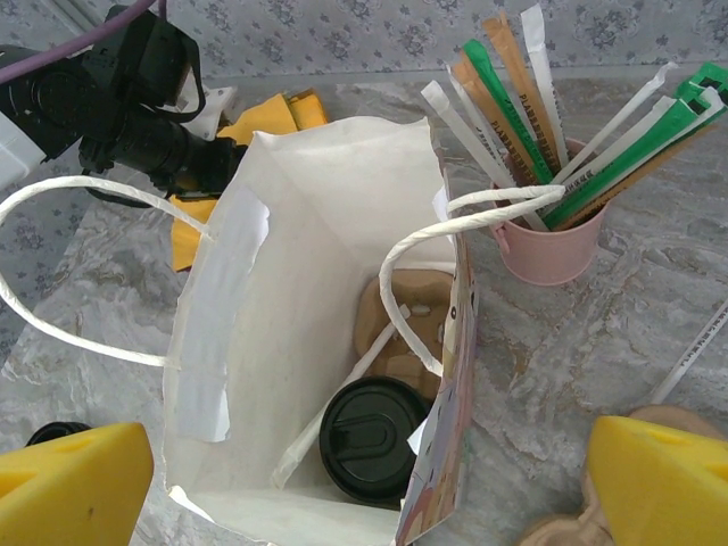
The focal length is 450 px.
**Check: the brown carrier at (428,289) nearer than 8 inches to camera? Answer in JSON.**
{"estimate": false}

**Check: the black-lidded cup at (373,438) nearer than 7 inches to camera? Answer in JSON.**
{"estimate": false}

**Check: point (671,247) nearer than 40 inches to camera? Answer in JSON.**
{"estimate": true}

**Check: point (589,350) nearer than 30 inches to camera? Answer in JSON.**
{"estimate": true}

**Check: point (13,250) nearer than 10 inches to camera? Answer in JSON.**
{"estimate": false}

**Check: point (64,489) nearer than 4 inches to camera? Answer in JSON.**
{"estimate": true}

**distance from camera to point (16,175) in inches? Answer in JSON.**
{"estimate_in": 12.3}

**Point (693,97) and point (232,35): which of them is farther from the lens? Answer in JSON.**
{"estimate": "point (232,35)"}

